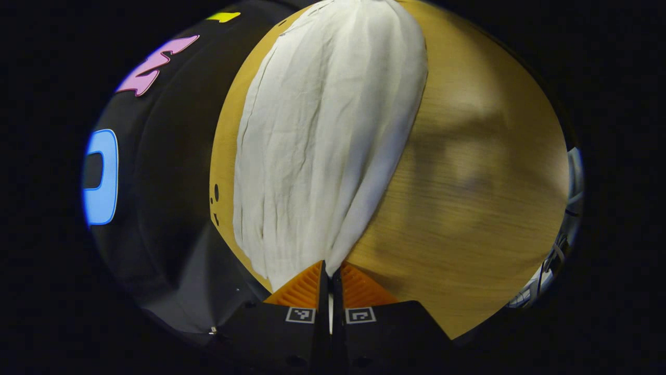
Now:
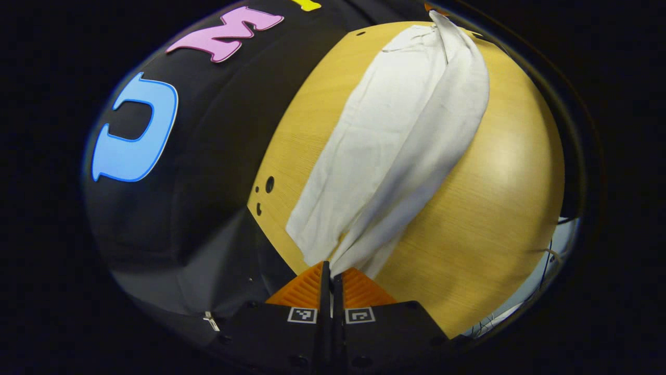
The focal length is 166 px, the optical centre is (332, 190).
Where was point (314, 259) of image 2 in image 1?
[253, 257]
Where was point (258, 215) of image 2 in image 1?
[218, 225]
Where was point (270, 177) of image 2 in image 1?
[215, 185]
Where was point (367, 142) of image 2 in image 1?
[257, 124]
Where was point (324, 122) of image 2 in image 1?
[236, 119]
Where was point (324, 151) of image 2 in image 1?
[236, 146]
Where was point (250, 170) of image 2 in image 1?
[201, 184]
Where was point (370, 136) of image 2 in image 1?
[259, 117]
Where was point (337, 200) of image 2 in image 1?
[248, 191]
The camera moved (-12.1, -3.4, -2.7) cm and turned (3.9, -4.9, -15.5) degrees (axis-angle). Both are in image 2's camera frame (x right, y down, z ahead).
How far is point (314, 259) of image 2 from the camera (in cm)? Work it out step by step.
In image 1: (253, 257)
Lens distortion: too large to triangulate
Estimated depth: about 28.7 cm
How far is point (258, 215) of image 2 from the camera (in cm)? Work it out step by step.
In image 1: (218, 225)
Lens distortion: too large to triangulate
Estimated depth: about 50.0 cm
